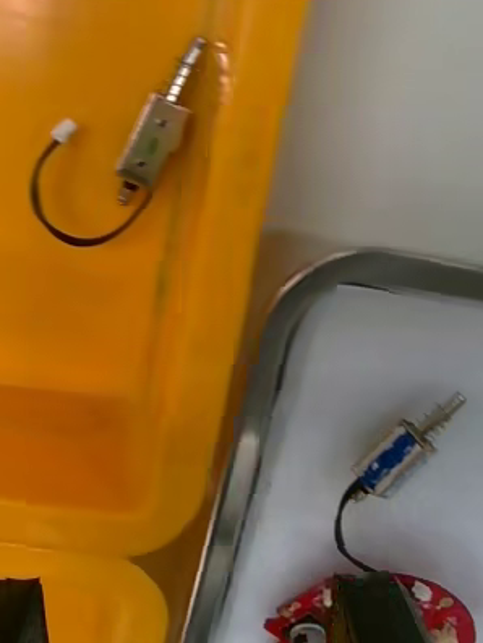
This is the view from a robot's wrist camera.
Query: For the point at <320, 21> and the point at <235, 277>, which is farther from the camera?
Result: The point at <320, 21>.
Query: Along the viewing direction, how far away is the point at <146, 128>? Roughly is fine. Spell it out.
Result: Twenty centimetres.
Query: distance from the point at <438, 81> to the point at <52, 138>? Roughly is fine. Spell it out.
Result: Fourteen centimetres.
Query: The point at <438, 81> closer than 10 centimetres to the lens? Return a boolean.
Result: False
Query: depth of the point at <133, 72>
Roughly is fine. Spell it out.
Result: Twenty-one centimetres.
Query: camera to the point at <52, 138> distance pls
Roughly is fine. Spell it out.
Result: Twenty-two centimetres.
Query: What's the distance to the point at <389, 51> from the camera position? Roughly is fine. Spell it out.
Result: Twenty-two centimetres.
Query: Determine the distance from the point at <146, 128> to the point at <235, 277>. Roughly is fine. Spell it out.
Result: Seven centimetres.
